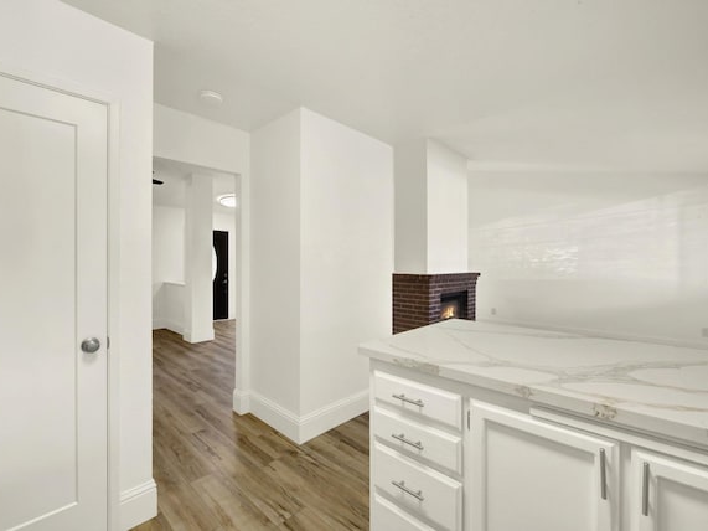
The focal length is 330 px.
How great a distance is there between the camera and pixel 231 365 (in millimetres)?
4259

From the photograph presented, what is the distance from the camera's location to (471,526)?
112 cm

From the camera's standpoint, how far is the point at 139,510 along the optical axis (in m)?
1.70

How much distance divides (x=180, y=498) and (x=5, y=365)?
113 centimetres

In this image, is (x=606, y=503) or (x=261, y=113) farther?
(x=261, y=113)

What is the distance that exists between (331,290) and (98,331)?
1566mm

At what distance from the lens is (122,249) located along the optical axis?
66.0 inches

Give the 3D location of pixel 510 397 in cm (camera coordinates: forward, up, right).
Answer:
(104, -42, 50)

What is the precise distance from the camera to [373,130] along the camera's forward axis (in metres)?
3.05

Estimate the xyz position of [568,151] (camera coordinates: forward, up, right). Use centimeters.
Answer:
(379, 132, 251)

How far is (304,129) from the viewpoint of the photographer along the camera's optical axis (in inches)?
100

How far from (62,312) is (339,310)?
5.85ft

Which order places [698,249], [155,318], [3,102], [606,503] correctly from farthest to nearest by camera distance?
[155,318], [698,249], [3,102], [606,503]

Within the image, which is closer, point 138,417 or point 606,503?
point 606,503

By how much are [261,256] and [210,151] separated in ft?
3.15

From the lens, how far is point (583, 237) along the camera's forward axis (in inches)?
223

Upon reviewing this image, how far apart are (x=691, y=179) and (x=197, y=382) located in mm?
7208

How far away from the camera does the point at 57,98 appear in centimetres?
149

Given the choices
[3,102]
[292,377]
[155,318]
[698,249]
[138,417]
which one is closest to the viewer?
[3,102]

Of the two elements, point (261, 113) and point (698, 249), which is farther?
point (698, 249)

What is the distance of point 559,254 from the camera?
593cm

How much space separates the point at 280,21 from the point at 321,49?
0.29 meters

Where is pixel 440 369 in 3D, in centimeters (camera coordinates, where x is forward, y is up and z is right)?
(116, -37, 31)
